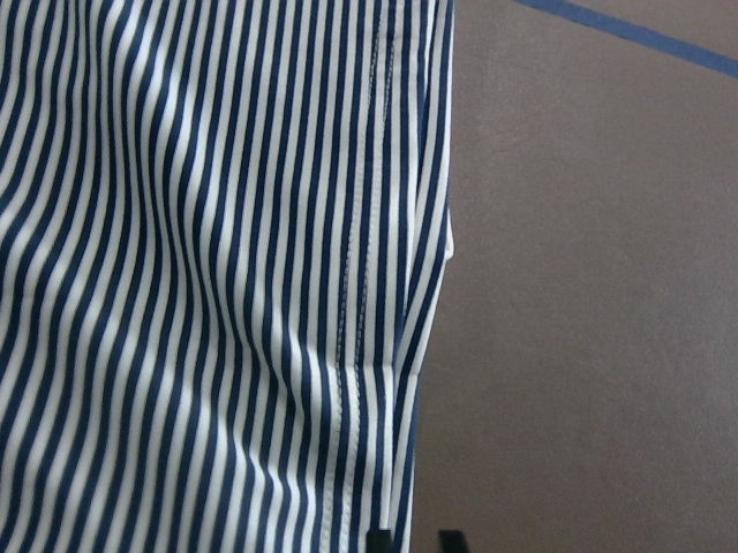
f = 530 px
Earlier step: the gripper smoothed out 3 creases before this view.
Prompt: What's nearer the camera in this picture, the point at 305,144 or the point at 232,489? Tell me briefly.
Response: Going with the point at 232,489.

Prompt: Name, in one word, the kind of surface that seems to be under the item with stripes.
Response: table

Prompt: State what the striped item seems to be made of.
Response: woven fabric

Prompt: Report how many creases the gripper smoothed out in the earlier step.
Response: 3 creases

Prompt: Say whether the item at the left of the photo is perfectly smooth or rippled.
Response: rippled

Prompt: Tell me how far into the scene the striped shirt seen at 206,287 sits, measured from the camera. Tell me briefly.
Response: About 172 mm.

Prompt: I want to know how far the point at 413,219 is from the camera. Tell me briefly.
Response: 192 mm from the camera.

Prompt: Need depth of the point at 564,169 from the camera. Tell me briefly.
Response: Roughly 221 mm.

